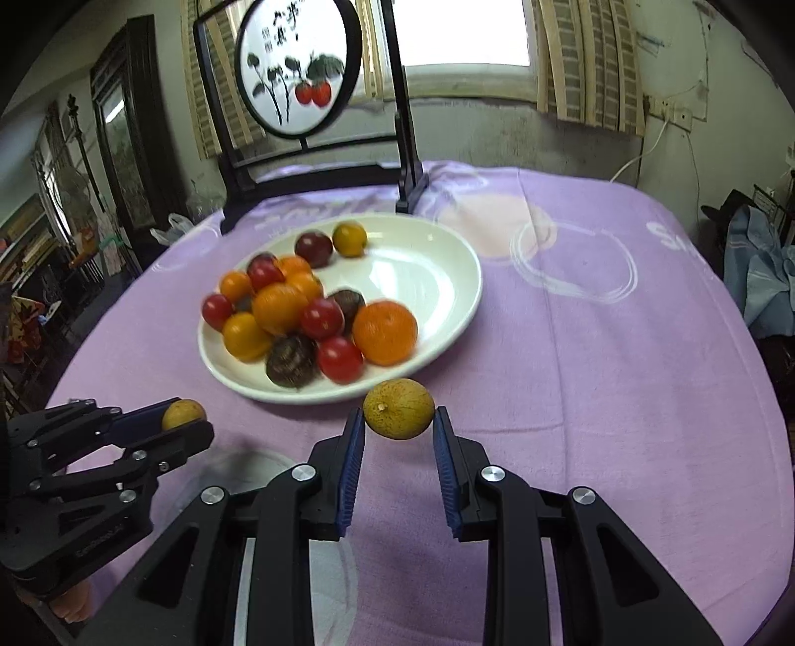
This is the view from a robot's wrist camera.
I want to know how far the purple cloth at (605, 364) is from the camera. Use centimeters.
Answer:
Approx. 19.0 cm
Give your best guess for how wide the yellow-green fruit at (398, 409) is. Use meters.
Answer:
Approx. 0.025 m
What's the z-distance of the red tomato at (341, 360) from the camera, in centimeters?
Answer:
Approx. 19.1 cm
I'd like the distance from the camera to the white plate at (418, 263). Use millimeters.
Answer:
Approx. 295 mm
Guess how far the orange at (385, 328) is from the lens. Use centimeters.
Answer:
Approx. 19.6 cm
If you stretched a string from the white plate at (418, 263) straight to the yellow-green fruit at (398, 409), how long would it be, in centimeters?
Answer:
Approx. 21.1 cm
